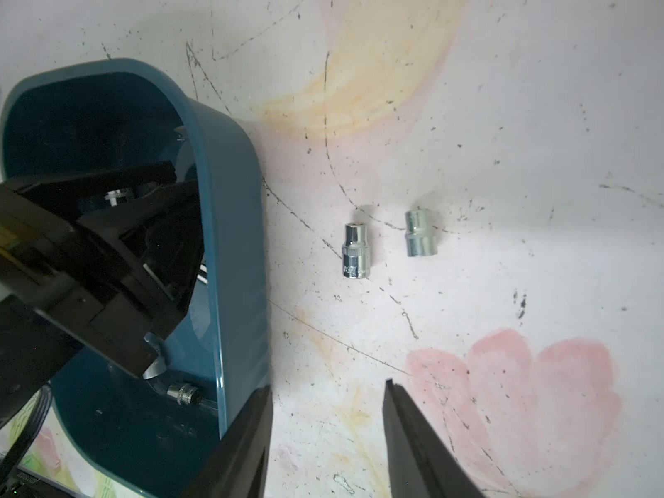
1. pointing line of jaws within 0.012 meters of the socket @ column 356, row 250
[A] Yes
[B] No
[B] No
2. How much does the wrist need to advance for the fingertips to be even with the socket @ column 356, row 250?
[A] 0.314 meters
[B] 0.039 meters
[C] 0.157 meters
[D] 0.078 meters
[D] 0.078 meters
